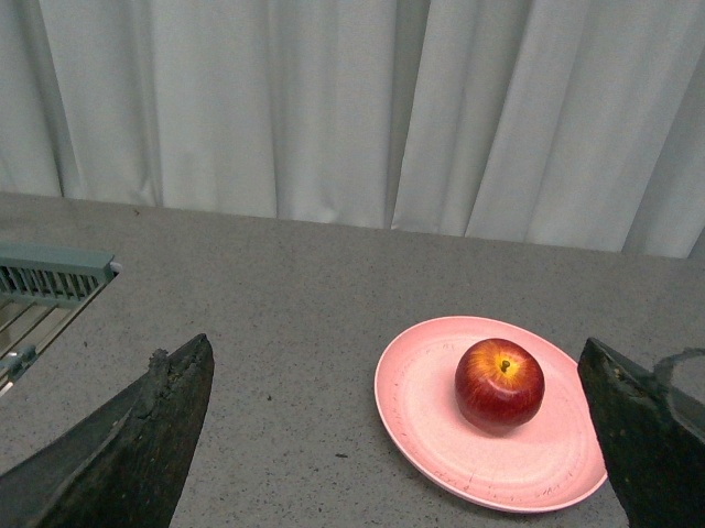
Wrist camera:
Input: Would the apple be in the half of this photo touching the neighbouring image if the neighbour went on the left? Answer in JSON.
Output: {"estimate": "no"}
Input: Suppose someone pokes the apple so it slides right in the picture; does it go toward the centre or away from the centre of the frame? Answer in JSON.
Output: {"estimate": "away from the centre"}
Input: If the plate at (544, 466) were pushed directly toward the centre of the photo, which way would it move in the image, right or left? Answer in JSON.
Output: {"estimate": "left"}
Input: Would you need to add to the plate at (544, 466)'s x-coordinate to reach the centre's x? Answer in JSON.
Output: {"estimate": "no"}
